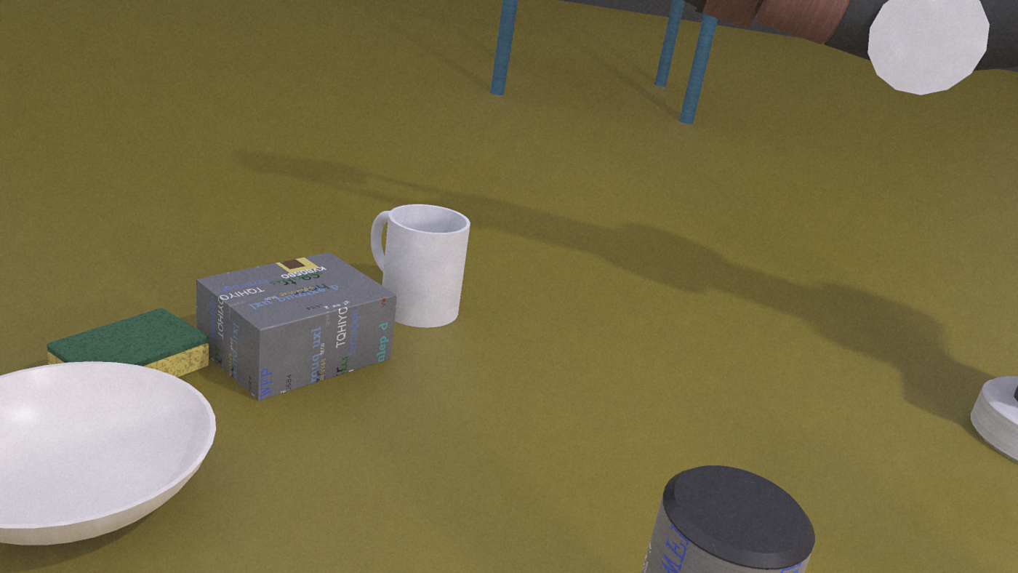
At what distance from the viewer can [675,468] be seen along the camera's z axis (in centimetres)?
60.1

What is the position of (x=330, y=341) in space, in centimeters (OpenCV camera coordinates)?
(-13.2, 4.1, 62.7)

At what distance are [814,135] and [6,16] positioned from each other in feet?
5.362

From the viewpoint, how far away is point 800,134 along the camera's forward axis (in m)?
1.742

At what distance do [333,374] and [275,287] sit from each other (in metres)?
0.078

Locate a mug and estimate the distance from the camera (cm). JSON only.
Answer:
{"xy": [422, 262], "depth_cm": 71.2}

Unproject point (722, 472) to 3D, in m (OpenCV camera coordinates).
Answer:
(0.098, 0.085, 0.390)

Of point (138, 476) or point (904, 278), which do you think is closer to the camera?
point (138, 476)

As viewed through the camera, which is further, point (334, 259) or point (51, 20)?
point (51, 20)

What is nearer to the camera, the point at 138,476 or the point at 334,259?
the point at 138,476

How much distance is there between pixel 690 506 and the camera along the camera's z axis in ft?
1.193

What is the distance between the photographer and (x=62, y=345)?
0.581 m

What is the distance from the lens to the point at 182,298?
72.3cm

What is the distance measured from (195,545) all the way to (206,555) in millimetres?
11

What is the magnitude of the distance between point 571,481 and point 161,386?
273 mm

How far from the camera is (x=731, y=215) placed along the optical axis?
1.166 m

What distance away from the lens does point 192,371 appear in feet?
2.033

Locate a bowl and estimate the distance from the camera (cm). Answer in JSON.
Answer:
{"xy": [94, 448], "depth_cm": 52.3}

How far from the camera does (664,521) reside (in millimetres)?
366
